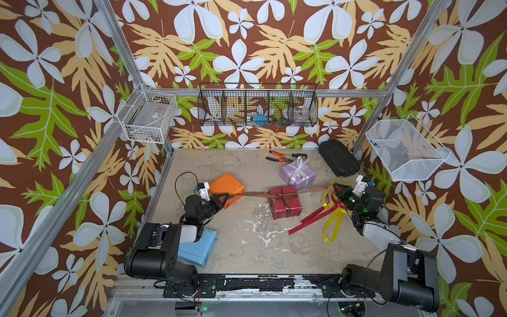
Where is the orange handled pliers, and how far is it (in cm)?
(283, 159), 116.0 cm
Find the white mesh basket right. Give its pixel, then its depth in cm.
(410, 152), 82.6 cm
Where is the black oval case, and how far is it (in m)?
(344, 163), 1.089 m
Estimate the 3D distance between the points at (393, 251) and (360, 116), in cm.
84.2
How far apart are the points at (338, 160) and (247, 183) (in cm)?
52.7
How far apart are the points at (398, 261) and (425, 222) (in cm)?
46.1
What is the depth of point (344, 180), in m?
1.079
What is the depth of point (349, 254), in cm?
84.1
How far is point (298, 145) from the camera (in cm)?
125.2
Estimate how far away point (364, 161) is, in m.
1.196
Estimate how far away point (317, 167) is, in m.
1.148
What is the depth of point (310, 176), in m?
1.017
